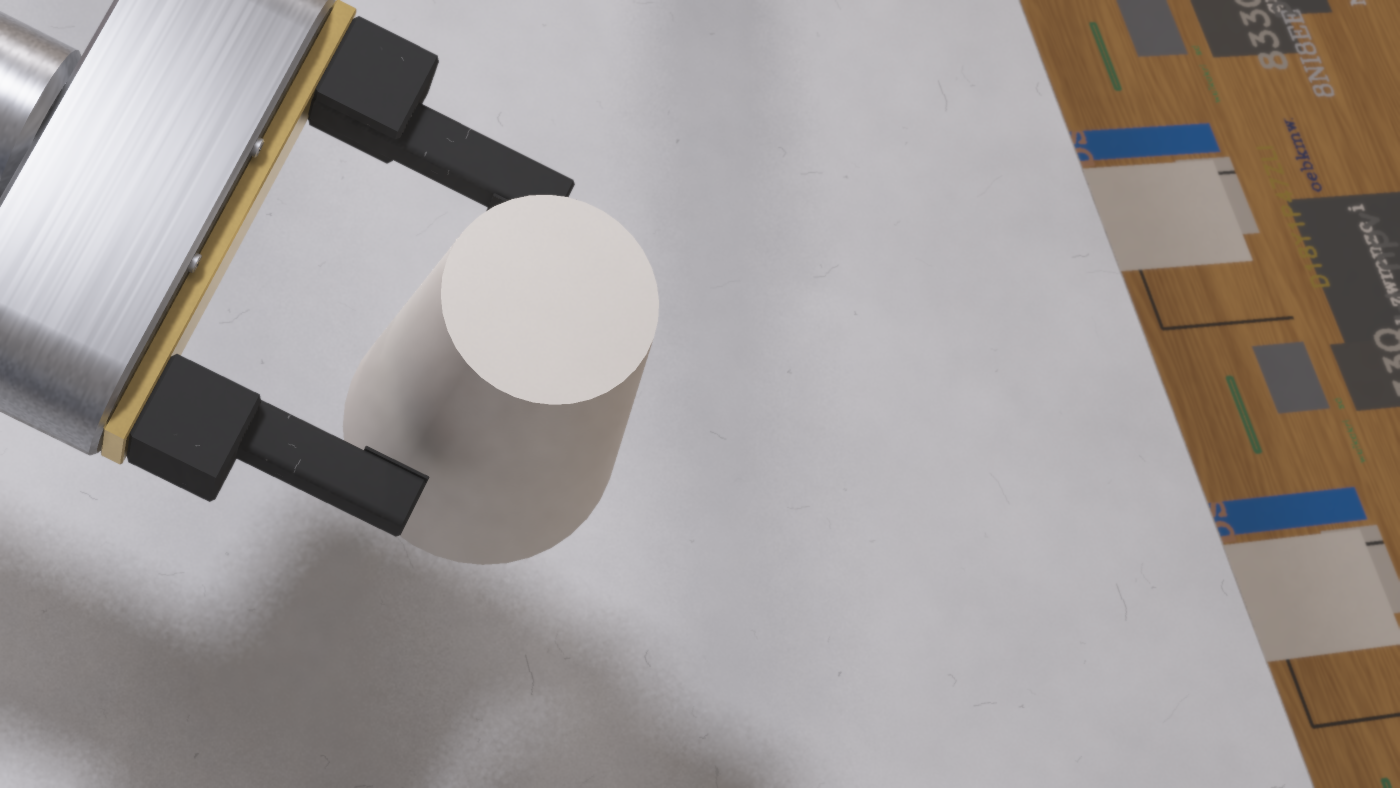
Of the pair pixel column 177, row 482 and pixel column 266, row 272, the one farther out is pixel column 266, row 272.
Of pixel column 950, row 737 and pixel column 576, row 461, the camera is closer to pixel column 576, row 461.
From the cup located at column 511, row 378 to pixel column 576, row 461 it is 50mm.
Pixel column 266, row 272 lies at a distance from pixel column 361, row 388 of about 253mm.
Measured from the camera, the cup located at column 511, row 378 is 722mm away.
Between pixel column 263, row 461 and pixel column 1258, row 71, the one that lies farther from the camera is pixel column 1258, row 71.
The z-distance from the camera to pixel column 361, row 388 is 807mm.
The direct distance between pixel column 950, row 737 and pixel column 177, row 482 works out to 350mm.
